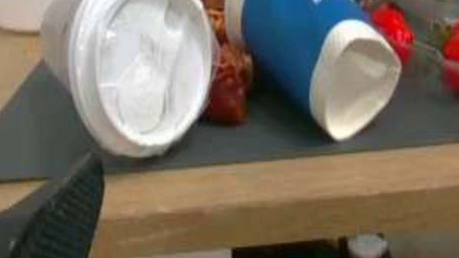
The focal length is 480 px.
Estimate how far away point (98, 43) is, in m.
0.24
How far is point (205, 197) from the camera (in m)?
0.25
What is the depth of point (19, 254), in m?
0.08
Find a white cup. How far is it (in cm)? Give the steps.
Position in the image: (125, 39)
Edges: (73, 98), (205, 15)
Size in the image = √((205 − 73)² + (98 − 15)²) = 156 px
Physical size ≈ 7.9 cm
Distance = focal length × physical size ÷ size in the image = 480 × 7.9 ÷ 156 = 24.3 cm
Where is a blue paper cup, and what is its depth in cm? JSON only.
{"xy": [295, 14], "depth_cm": 29.4}
